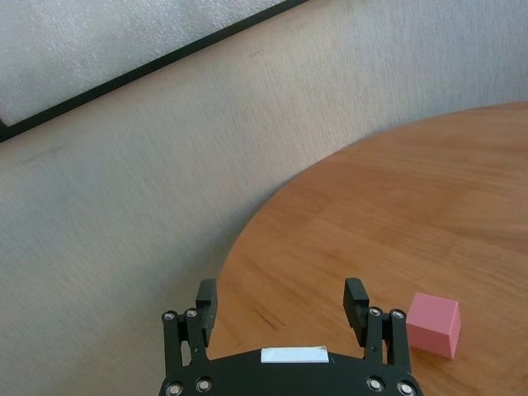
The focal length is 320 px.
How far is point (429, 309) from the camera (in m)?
0.24
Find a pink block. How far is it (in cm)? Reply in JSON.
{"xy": [433, 324], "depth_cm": 23.1}
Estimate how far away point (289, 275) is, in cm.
37.1
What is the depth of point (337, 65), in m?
0.52
